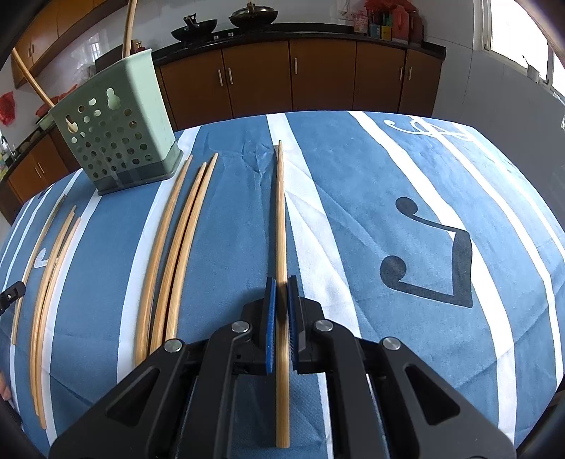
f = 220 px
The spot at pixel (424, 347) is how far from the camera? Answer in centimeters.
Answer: Roughly 9.6 cm
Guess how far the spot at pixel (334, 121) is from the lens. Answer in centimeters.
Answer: Roughly 28.0 cm
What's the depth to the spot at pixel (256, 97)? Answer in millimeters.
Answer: Roughly 1140 mm
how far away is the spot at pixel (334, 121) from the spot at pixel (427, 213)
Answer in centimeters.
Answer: Roughly 19.2 cm
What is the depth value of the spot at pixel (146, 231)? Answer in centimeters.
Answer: Roughly 16.7 cm
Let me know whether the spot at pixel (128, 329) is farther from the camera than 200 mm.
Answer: No
